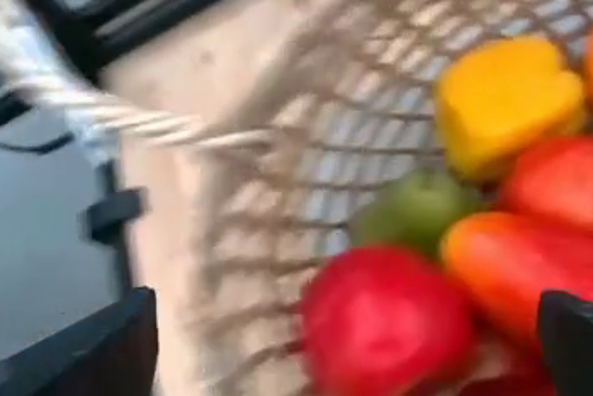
Is the red apple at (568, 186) the wrong answer to 'which is more to the right in this image, the red apple or the green pear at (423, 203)?'
[A] yes
[B] no
B
Hand placement for shoving the green pear toward the gripper: left or right side of it, from the camera's view?
[A] left
[B] right
B
If the picture loses rows of pixels from its top, does the yellow pepper at (507, 92) outlast the red apple?
[A] yes
[B] no
B
Sweeping sideways from the photo's centre, which direction gets you to the edge without ever passing the red apple, left or right?
[A] left
[B] right
A
